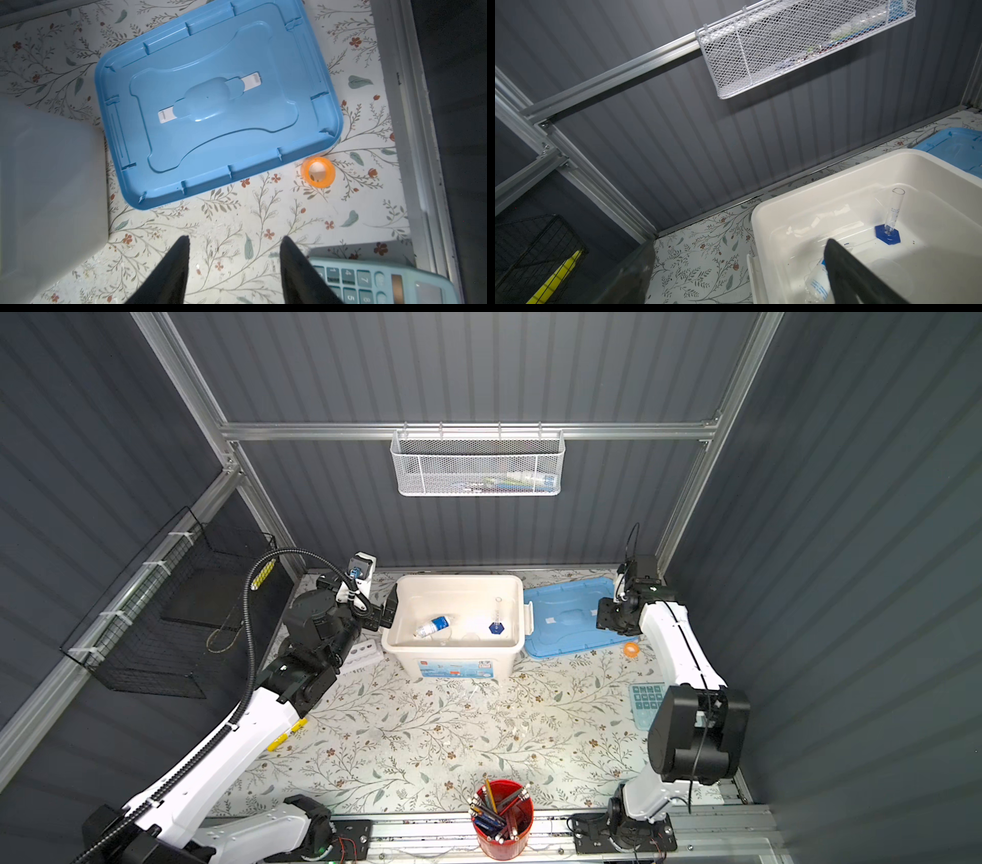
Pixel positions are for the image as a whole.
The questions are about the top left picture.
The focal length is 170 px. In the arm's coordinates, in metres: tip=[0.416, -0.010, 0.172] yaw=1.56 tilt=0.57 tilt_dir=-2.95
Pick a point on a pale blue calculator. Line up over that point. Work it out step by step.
Pale blue calculator: pixel (369, 284)
Going straight down, the gripper lands at: (247, 195)
Gap right in the image: about 0.147 m
Gap up in the image: about -0.092 m
Image right, in the arm's axes = (cos(yaw), sin(yaw)) = (cos(1.56), sin(1.56)) = (0.011, 1.000)
Image up, in the arm's axes = (-sin(yaw), cos(yaw)) = (-1.000, 0.011)
Move = gap right * image right + gap up * image up = 0.147 * (0.011, 1.000) + (-0.092) * (-1.000, 0.011) = (0.094, 0.146) m
New position = tip + move = (0.416, -0.010) + (0.094, 0.146) = (0.510, 0.136) m
Length of the move = sqrt(0.094^2 + 0.146^2) = 0.174 m
Lined up before the move (within 0.02 m)? 0.174 >= 0.02, so no
